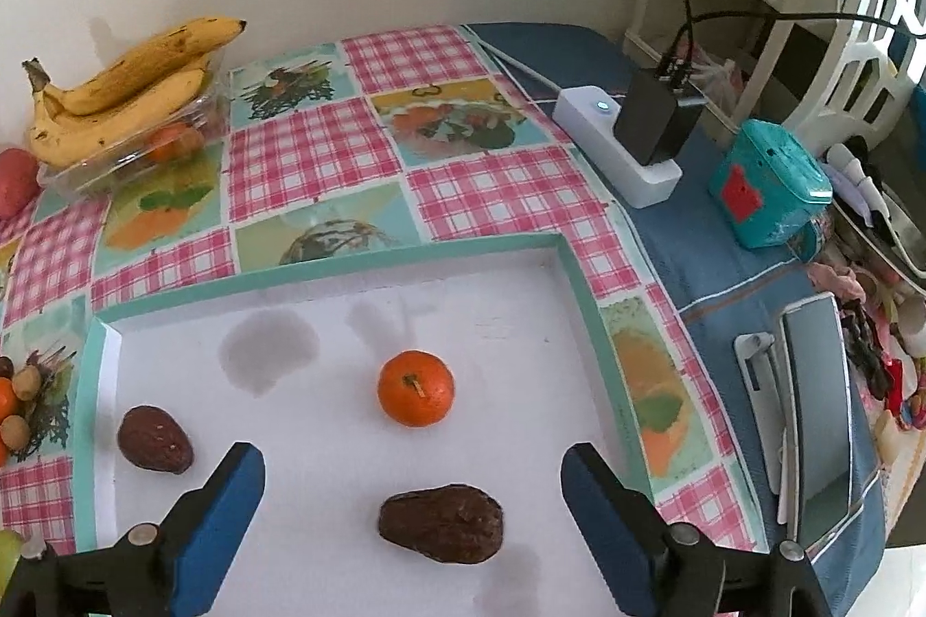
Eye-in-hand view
Suppose the orange at column 413, row 384 is rotated so it points at the power strip. Does it then point right or left in the camera's view? Right.
Tapping the power strip on its left side as the camera sees it: will that move the power strip away from the orange at column 413, row 384? Yes.
Which would a tape measure from the camera show a smaller reading for, the orange at column 413, row 384 or the power strip? The orange.
